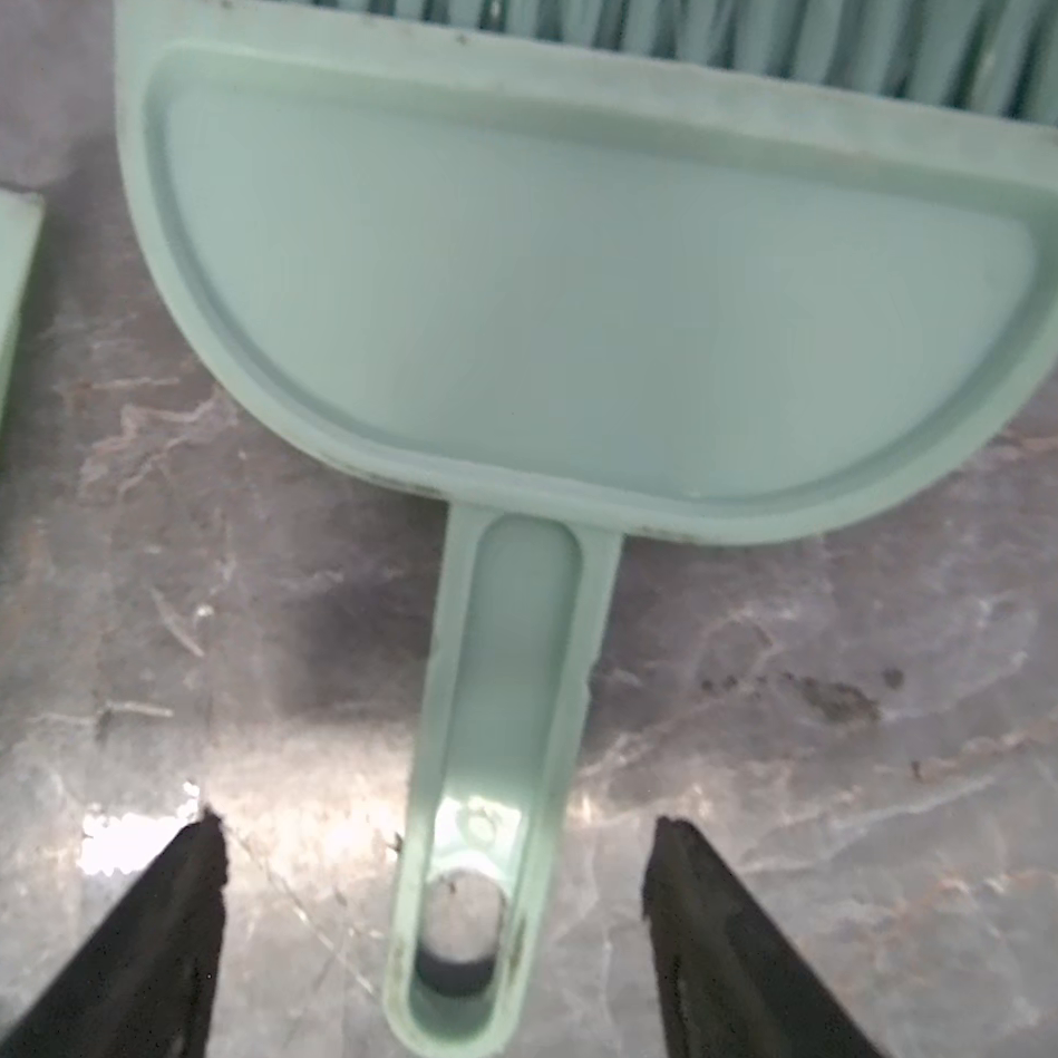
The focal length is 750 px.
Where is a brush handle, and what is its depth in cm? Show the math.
Position in the image: (531, 570)
Endpoints: (413, 775), (565, 804)
Apparent size = √((565 - 413)² + (804 - 775)²) = 155 px
Actual size ≈ 2.3 cm
Distance = focal length × actual size / apparent size = 750 × 2.3 / 155 = 11.1 cm
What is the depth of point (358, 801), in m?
0.115
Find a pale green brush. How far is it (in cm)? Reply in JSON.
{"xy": [665, 291], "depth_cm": 10.0}
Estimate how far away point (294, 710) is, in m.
0.113
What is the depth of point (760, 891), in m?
0.112
